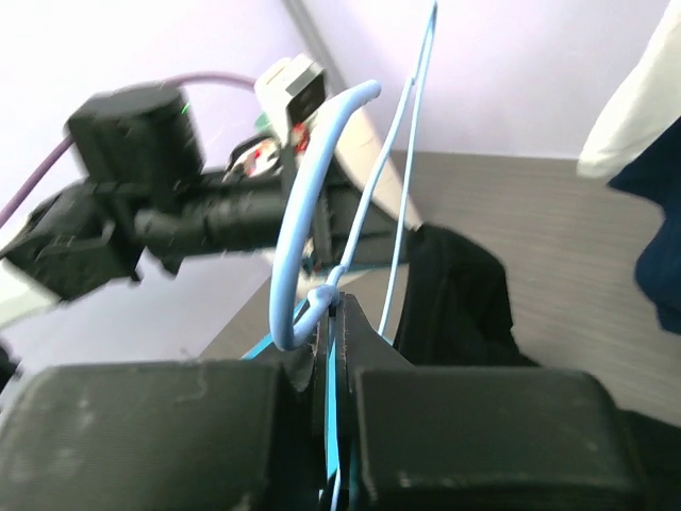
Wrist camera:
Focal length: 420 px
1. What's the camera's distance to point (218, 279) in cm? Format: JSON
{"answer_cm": 87.5}
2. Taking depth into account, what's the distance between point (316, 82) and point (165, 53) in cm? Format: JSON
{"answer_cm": 56.1}
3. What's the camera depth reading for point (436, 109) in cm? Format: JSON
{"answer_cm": 85.1}
